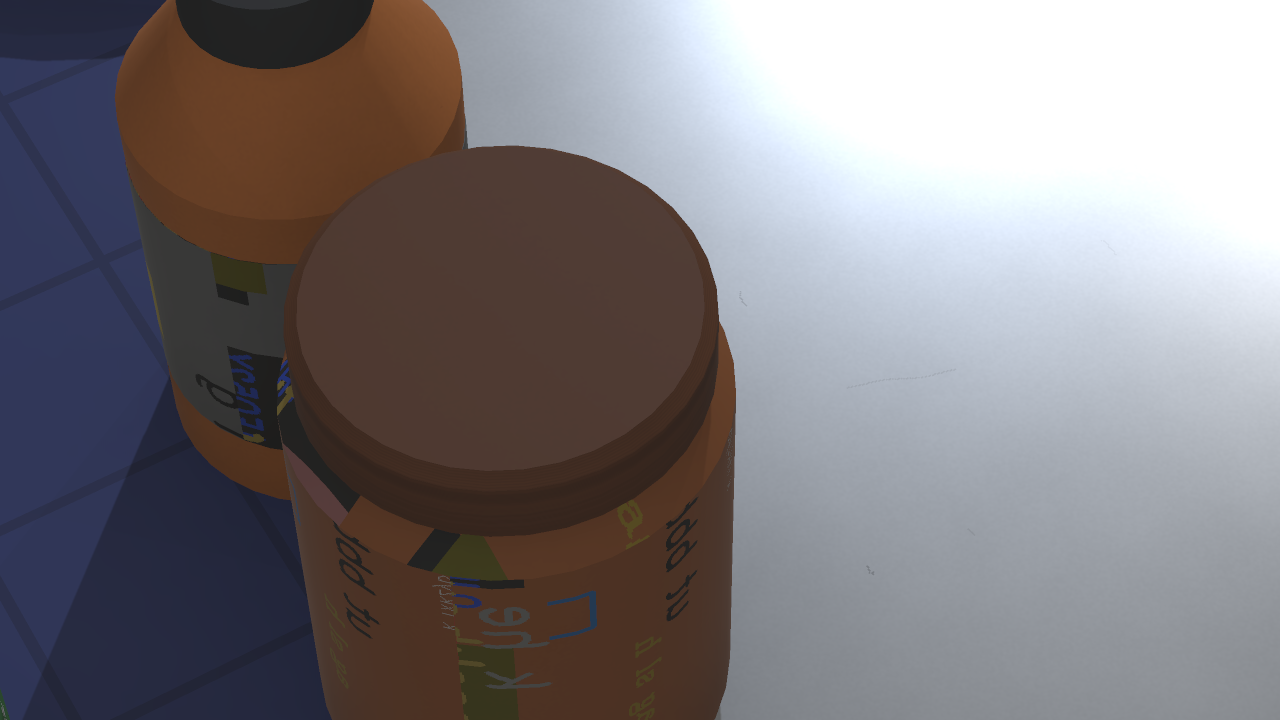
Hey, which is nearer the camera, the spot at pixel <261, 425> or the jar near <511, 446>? I'd say the jar near <511, 446>.
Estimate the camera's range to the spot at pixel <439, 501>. It's roughly 0.454 meters from the lens.
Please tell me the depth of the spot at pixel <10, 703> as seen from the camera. It's roughly 0.543 meters from the lens.
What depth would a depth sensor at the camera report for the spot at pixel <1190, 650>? The camera is 0.548 meters from the spot at pixel <1190, 650>.
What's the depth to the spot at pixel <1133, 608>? That's 0.553 meters.
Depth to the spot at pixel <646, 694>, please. 0.501 meters or so.
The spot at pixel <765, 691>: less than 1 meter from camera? Yes
